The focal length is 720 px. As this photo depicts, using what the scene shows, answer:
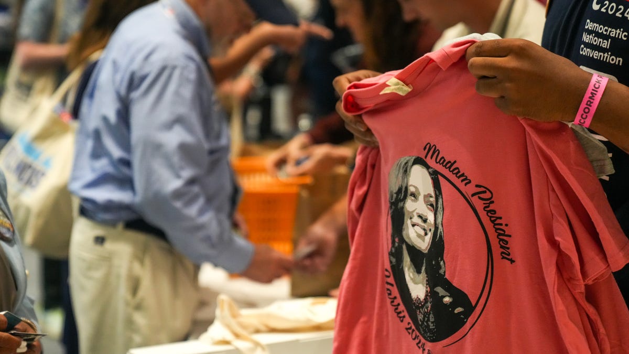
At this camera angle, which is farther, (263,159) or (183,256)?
(263,159)

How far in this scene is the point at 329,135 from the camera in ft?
10.1

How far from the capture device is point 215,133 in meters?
2.15

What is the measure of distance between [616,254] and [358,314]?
0.57 m

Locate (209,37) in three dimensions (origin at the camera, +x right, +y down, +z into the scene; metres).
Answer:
(-0.33, -0.44, 2.28)

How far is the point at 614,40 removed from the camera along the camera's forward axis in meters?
1.20

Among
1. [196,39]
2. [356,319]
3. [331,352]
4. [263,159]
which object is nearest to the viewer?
[356,319]

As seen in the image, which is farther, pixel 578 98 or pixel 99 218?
pixel 99 218

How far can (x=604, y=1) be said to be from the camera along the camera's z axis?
3.99 ft

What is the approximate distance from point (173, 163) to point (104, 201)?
25 cm

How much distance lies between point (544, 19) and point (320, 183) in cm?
105

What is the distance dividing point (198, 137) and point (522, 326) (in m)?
1.09

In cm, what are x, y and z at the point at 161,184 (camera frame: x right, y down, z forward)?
(-41, 2, 193)

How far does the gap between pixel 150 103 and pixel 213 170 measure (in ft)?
1.01

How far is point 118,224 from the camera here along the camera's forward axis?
2088 mm

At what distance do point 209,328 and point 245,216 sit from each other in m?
1.14

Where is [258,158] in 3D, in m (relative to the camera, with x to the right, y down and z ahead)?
(-0.27, -0.09, 3.47)

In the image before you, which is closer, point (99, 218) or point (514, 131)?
point (514, 131)

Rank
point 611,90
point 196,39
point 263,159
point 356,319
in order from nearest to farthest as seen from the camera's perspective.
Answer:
1. point 611,90
2. point 356,319
3. point 196,39
4. point 263,159

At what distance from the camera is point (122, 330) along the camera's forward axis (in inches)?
82.0

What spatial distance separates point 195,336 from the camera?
85.4 inches

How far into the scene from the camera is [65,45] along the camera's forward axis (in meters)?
3.47

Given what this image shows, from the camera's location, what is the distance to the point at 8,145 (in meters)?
2.62
